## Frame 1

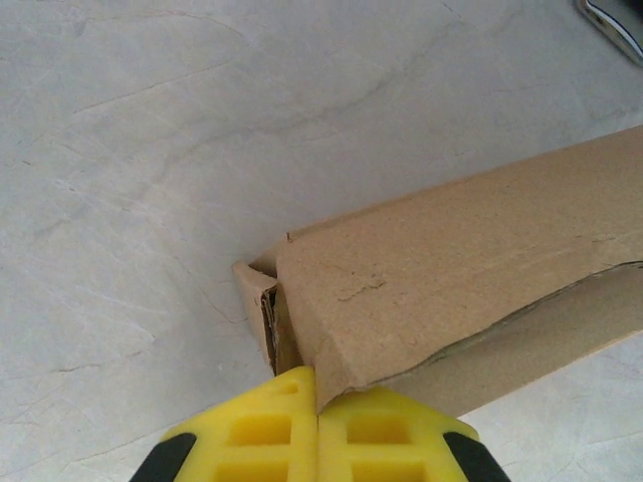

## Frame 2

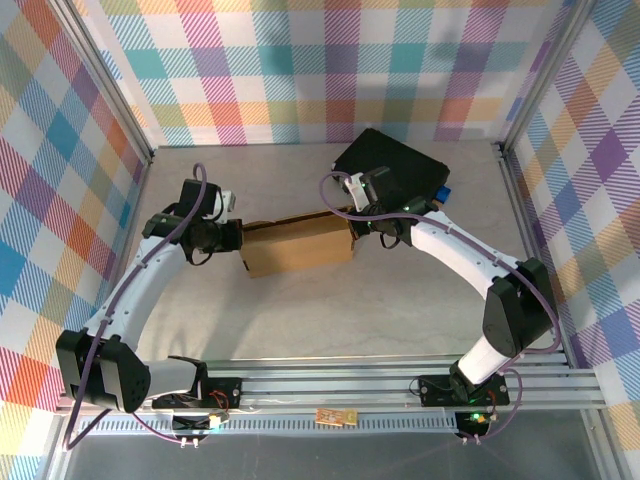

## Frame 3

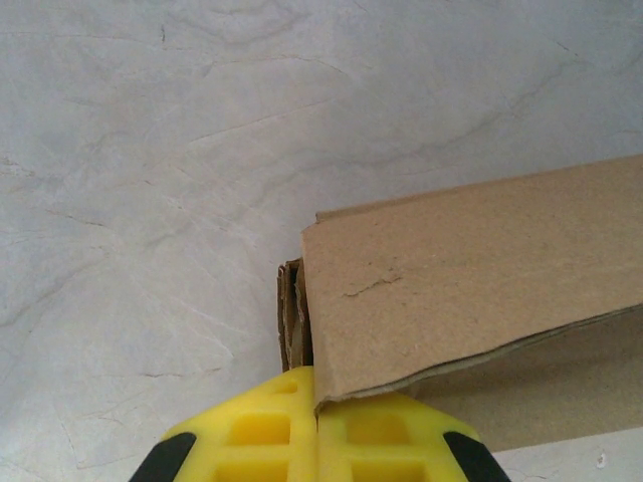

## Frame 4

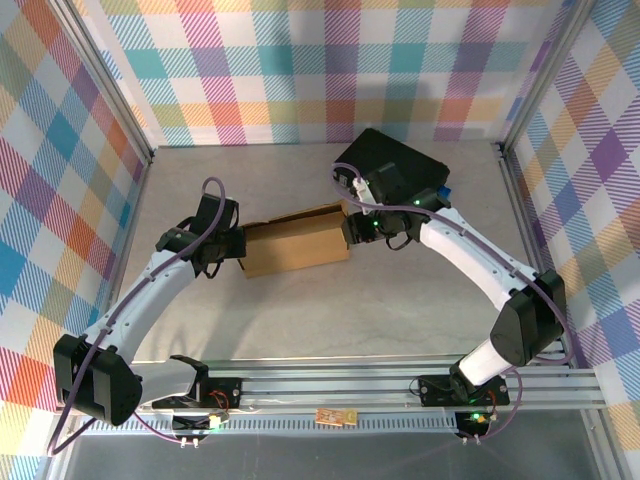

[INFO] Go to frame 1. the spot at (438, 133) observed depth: 11.6in
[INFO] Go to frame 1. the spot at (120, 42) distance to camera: 9.6in
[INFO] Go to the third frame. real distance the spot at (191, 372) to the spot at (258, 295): 2.4in
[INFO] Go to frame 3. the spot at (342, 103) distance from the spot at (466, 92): 3.5in
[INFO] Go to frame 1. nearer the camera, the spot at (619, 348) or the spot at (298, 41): the spot at (298, 41)
